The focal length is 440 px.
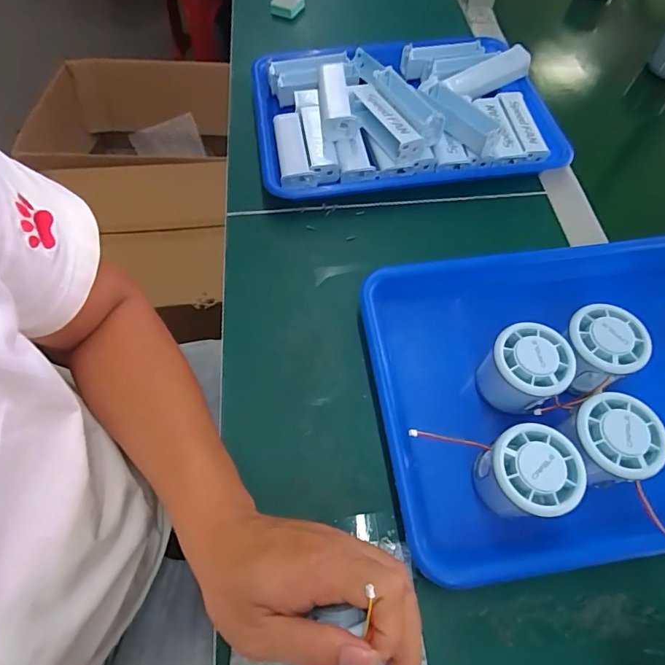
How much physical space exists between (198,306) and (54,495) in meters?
0.51

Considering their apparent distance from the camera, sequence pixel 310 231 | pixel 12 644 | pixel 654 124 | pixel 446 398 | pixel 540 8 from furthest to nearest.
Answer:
pixel 540 8
pixel 654 124
pixel 310 231
pixel 446 398
pixel 12 644

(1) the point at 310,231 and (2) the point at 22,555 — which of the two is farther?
(1) the point at 310,231

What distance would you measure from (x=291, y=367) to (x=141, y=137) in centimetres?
110.4

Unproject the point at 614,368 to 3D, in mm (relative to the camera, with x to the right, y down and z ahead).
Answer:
(206, 26, 322)

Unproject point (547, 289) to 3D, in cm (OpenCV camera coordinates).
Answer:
(21.0, -4.3, 43.1)

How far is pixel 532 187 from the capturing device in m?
0.49

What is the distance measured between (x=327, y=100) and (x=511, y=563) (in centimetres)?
47.6

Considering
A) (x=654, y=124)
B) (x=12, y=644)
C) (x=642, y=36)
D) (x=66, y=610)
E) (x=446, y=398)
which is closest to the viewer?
(x=12, y=644)

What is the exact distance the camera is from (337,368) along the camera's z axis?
0.38 metres

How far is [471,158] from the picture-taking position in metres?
0.47

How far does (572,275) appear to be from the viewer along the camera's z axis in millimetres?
427

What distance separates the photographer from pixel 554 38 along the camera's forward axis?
1130 mm

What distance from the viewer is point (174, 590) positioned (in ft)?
1.40

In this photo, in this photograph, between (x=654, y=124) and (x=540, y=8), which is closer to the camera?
(x=654, y=124)

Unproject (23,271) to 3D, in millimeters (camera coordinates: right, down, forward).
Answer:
(-187, -37, 267)

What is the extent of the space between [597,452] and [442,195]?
11.86 inches

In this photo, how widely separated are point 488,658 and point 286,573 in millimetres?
158

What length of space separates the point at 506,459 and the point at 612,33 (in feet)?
4.80

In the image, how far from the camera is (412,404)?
377 millimetres

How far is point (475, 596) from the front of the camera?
12.07 inches

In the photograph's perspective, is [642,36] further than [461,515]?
Yes

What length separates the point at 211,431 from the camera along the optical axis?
1.075ft
